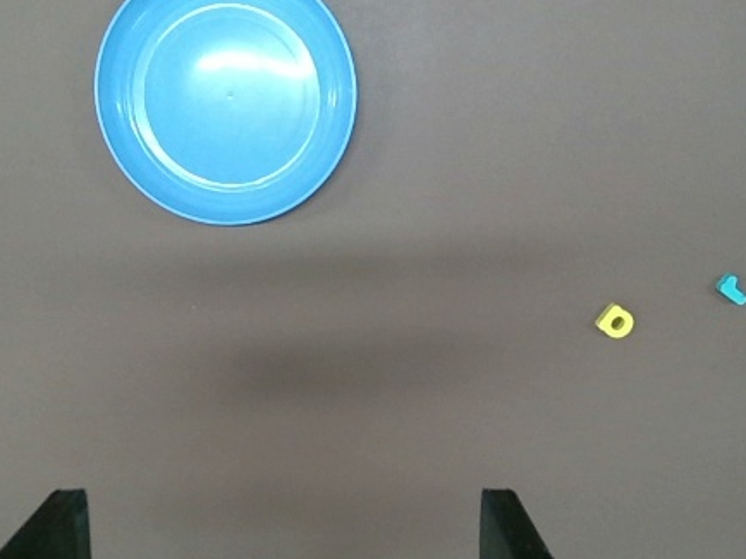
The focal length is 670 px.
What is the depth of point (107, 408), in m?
0.577
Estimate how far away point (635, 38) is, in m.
0.510
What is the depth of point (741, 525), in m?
0.584
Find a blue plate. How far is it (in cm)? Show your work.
Position in the image: (226, 85)
Edges: (95, 91), (354, 91)
Apparent size = 354 - 95 = 259 px
True size ≈ 19.7 cm
Depth = focal length × true size / apparent size = 670 × 19.7 / 259 = 51.0 cm
